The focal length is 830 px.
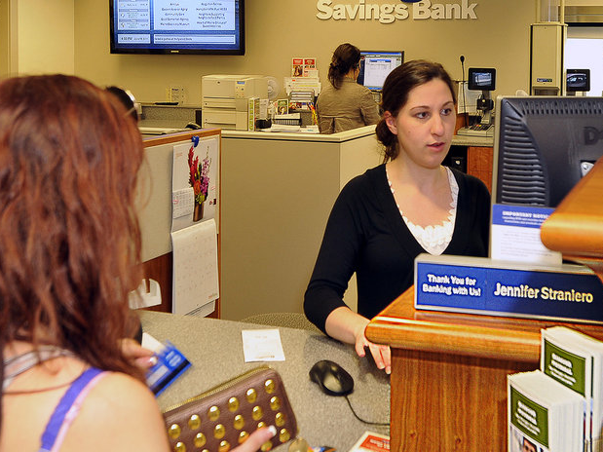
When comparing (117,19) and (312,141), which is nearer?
(312,141)

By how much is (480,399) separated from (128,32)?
26.7ft

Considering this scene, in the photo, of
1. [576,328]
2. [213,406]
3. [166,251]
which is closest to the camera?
[576,328]

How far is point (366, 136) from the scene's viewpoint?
13.4ft

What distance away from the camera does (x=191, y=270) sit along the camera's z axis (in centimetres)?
260

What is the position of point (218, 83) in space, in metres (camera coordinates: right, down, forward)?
(-0.63, -1.08, 6.32)

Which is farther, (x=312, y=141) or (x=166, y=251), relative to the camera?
(x=312, y=141)

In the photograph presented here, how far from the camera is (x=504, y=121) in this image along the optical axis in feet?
4.57

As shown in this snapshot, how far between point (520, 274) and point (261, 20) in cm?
749

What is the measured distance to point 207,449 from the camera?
1.20m

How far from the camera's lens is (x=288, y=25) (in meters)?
8.15

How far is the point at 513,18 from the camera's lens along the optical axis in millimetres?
7437

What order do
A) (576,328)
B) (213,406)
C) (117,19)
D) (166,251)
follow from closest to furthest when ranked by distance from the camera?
1. (576,328)
2. (213,406)
3. (166,251)
4. (117,19)

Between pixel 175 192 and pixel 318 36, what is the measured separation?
5.87 meters

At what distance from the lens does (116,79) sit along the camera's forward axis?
354 inches

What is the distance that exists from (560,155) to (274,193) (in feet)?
8.30

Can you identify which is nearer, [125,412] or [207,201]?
[125,412]

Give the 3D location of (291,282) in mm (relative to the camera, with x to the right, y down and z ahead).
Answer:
(-45, 262, 3835)

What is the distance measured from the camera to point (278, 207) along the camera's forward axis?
3823 millimetres

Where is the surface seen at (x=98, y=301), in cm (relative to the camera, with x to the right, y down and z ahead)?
(-19, 7, 80)

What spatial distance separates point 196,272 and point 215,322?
531 mm

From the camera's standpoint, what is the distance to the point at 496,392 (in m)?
1.12

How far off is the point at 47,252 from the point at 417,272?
532 millimetres
